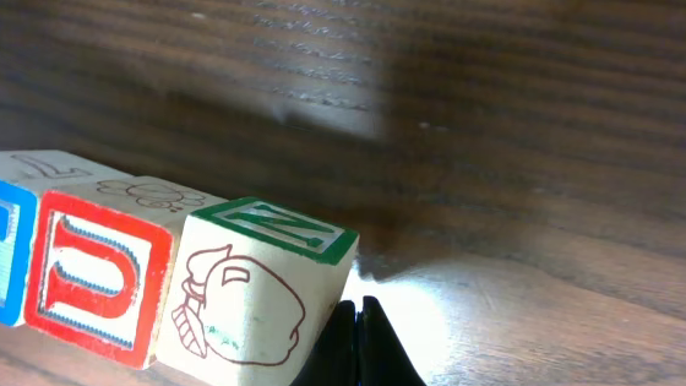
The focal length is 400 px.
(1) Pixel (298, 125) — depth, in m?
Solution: I'd estimate 0.095 meters.
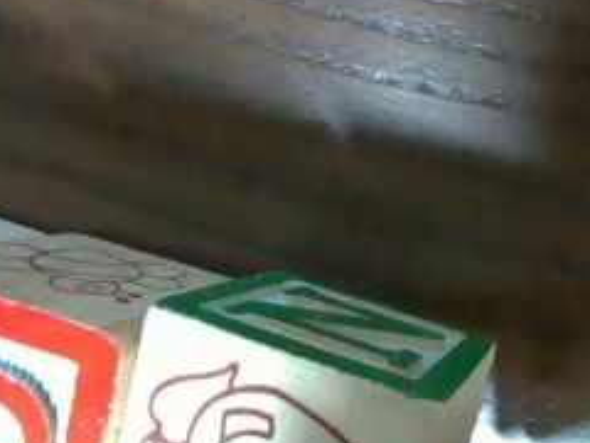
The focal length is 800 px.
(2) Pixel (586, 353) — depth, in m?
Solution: I'd estimate 0.094 meters.
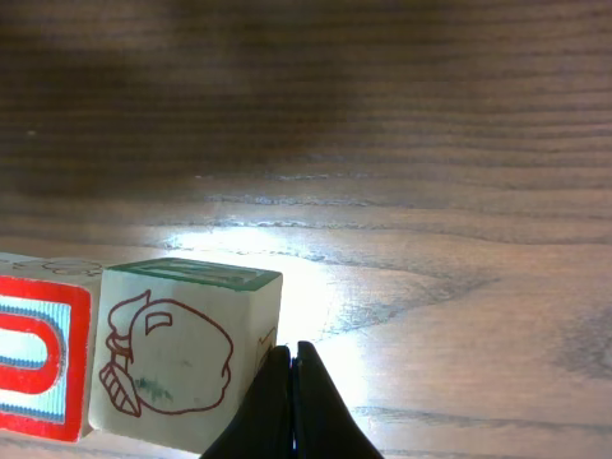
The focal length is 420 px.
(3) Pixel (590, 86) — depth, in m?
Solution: I'd estimate 0.135 meters.
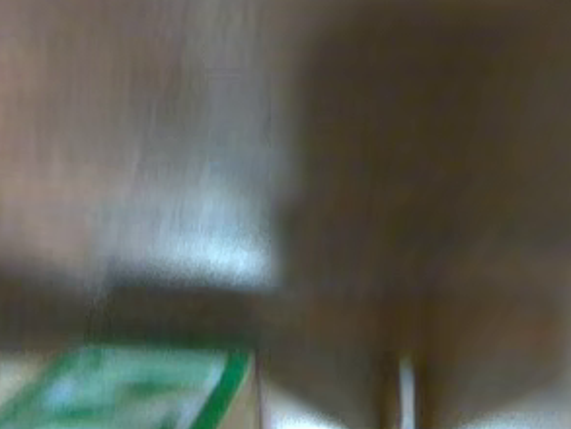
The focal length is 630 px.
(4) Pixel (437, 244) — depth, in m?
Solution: I'd estimate 0.086 meters.
